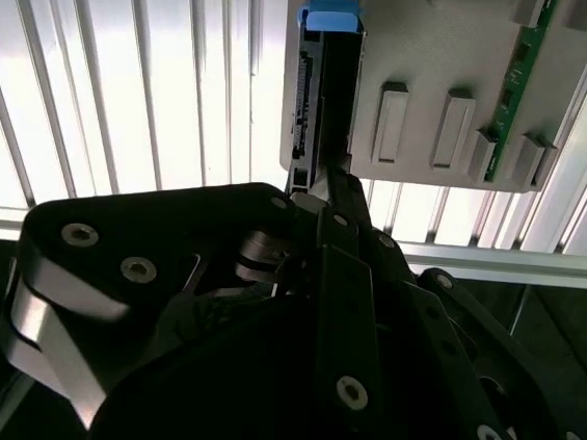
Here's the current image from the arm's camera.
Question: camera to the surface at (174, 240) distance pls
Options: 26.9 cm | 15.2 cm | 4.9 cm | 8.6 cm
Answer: 8.6 cm

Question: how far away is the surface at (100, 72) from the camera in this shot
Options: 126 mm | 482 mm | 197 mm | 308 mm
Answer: 308 mm

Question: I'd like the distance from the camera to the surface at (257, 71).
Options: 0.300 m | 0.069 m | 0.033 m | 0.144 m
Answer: 0.300 m

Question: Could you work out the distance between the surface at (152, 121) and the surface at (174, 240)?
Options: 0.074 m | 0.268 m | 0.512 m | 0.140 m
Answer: 0.268 m

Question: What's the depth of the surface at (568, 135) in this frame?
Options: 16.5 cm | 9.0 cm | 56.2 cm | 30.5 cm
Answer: 30.5 cm

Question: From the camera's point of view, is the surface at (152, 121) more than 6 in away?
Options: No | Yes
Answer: Yes

